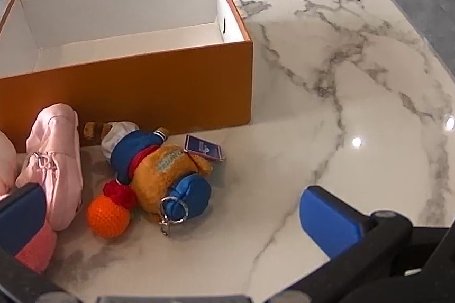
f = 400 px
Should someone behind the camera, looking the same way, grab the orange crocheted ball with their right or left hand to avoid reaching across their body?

left

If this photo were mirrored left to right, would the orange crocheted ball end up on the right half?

yes

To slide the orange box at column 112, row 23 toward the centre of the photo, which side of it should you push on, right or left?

left

